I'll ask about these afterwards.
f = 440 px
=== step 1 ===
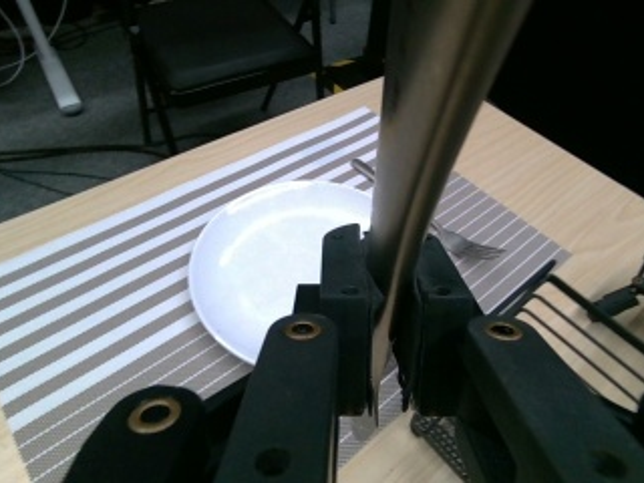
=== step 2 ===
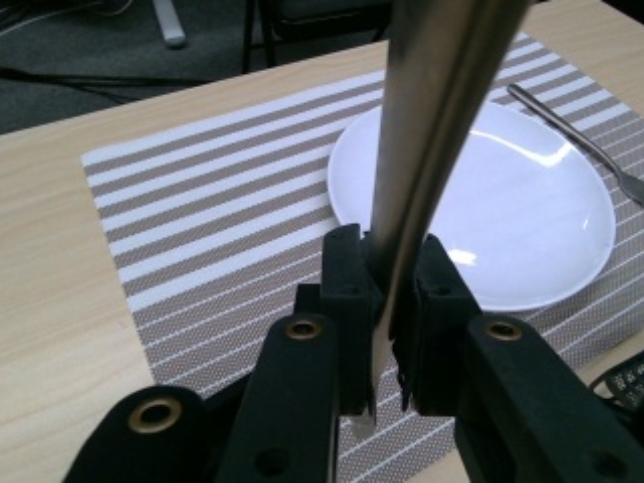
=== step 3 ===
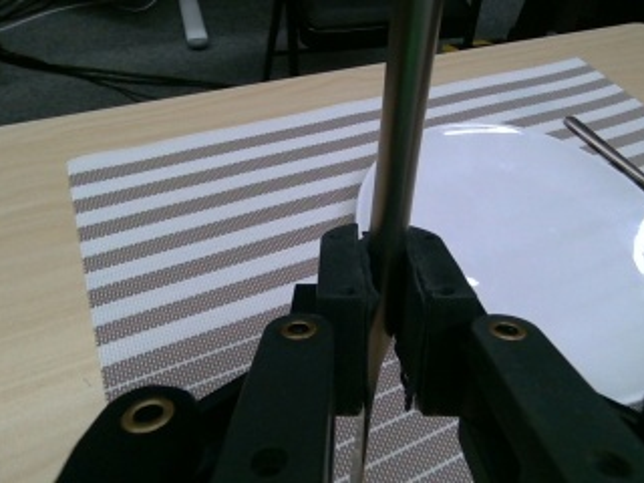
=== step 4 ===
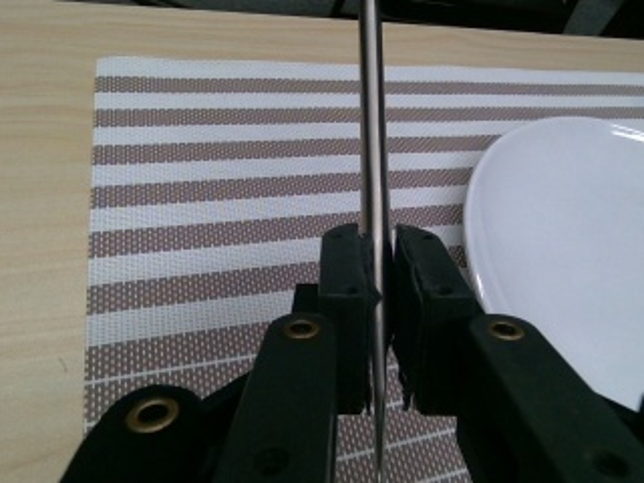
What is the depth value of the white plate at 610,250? 20.1 cm.
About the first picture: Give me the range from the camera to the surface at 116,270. 38.1 cm.
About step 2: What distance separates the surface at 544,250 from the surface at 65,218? 32.6 cm.
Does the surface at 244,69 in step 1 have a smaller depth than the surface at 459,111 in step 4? No.
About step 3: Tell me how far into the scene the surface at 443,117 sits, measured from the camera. 34.1 cm.
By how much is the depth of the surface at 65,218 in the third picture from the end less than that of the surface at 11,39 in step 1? 156.7 cm.
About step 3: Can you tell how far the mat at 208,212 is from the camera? 27.1 cm.
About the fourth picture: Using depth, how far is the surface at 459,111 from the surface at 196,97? 14.4 cm.
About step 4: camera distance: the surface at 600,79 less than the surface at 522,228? No.
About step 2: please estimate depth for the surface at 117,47 156.9 cm.
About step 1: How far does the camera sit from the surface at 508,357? 6.4 cm.
